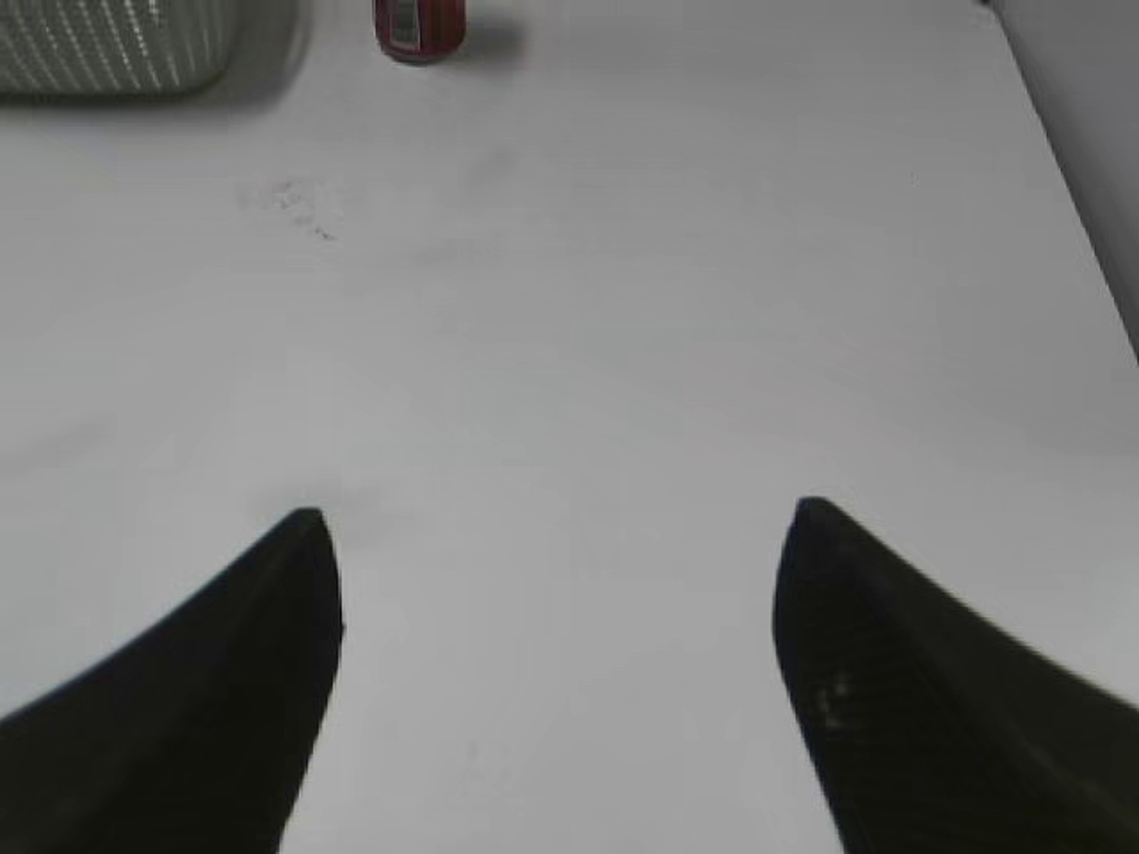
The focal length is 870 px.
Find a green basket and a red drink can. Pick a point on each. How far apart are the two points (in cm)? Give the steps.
Green basket: pixel (113, 43), depth ≈ 45.2 cm
Red drink can: pixel (419, 27), depth ≈ 50.7 cm
Gap in the image plane ≈ 15.1 cm
Depth gap = 50.7 - 45.2 = 5.5 cm
Total distance = √(gap in the image plane² + depth gap²) = √(15.1² + 5.5²) = 16.1 cm
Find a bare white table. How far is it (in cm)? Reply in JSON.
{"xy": [677, 303], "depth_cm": 43.3}
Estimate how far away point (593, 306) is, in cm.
42.7
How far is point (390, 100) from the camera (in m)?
0.507
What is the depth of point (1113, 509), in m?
0.380
